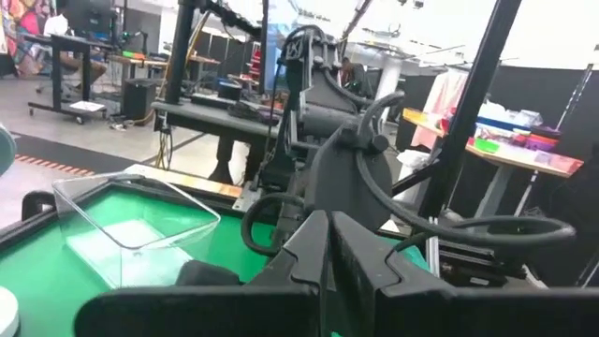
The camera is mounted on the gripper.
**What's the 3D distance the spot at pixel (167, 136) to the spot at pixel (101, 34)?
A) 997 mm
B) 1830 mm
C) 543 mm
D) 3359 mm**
D

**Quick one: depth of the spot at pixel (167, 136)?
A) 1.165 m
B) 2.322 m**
A

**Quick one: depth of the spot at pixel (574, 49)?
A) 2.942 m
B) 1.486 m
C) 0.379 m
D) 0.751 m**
A

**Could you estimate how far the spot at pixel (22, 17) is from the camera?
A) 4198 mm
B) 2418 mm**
A

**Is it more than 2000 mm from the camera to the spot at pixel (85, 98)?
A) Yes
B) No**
A

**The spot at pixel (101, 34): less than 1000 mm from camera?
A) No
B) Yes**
A

